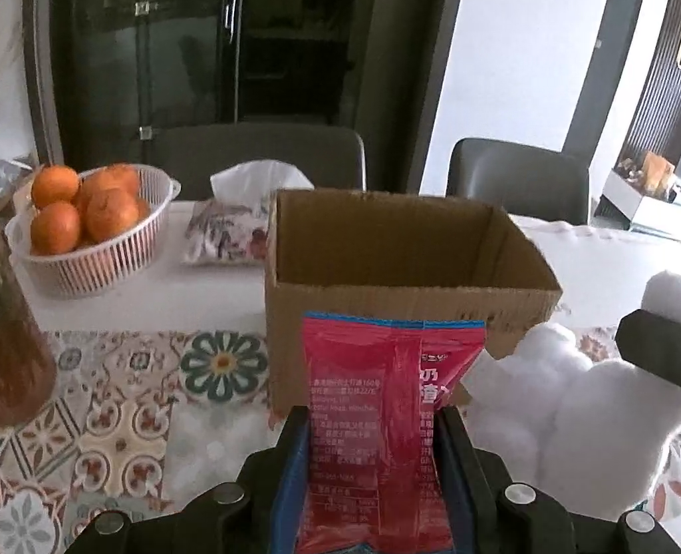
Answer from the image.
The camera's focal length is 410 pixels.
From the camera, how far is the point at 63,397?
34.1 centimetres
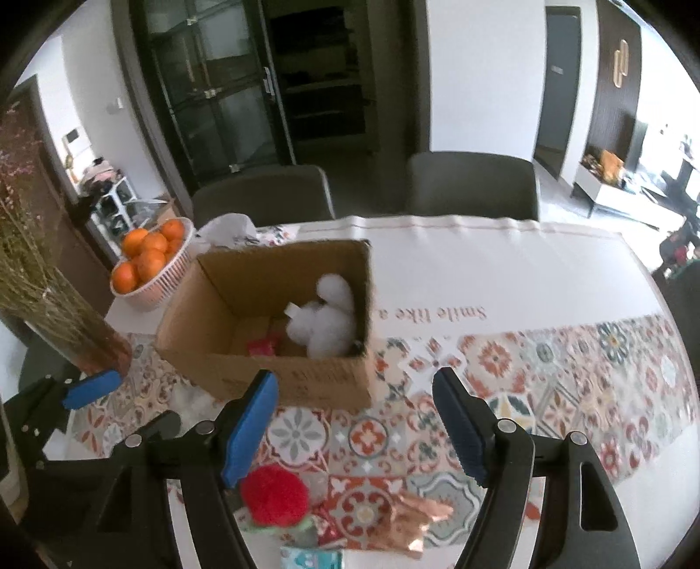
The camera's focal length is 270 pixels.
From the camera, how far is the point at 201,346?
32.2 centimetres
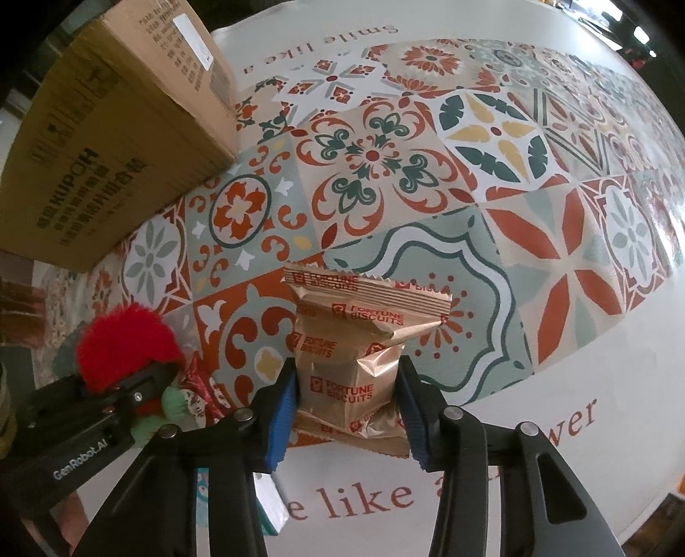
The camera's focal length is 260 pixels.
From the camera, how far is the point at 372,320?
9.6 centimetres
